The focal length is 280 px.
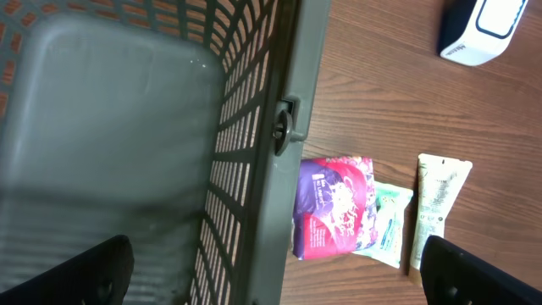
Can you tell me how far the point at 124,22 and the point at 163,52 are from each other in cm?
5.6

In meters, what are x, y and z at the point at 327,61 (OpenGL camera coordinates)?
(0.088, 0.147, -0.440)

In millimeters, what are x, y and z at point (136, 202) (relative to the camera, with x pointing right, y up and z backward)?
(-179, -64, -361)

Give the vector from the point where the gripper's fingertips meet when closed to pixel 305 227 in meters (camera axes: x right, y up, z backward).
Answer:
(0.044, -0.064, -0.267)

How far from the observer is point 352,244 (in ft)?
1.23

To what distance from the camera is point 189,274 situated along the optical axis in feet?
1.22

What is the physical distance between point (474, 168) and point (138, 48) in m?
0.59

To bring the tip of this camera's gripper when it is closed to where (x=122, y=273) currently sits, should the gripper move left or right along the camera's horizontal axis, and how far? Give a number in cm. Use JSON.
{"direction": "left", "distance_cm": 4.9}

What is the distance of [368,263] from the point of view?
446 millimetres

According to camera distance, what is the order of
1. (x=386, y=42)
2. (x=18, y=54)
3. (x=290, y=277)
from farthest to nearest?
(x=386, y=42) > (x=290, y=277) > (x=18, y=54)

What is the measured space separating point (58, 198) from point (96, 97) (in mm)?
135

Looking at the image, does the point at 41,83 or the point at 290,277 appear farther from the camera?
the point at 290,277

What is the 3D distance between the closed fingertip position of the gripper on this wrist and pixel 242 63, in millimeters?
204

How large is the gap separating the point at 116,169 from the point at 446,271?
37.6 cm

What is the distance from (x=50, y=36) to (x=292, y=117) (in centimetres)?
37.8

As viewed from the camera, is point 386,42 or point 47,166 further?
point 386,42

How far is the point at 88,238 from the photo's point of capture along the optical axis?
0.35m

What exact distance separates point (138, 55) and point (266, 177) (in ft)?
1.06

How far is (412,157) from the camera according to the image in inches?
18.51

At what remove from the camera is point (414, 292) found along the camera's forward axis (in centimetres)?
46.4

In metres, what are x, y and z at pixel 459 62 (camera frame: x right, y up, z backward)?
(0.340, 0.166, -0.495)

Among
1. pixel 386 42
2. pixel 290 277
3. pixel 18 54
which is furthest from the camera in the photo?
pixel 386 42

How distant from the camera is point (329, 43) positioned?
0.44m

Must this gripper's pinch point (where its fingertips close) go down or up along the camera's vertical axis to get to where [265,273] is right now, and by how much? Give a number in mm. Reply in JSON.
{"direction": "down", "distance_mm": 26}

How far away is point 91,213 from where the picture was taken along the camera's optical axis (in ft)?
1.14

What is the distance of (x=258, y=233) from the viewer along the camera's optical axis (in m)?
0.14

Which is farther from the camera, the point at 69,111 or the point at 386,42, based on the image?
the point at 386,42
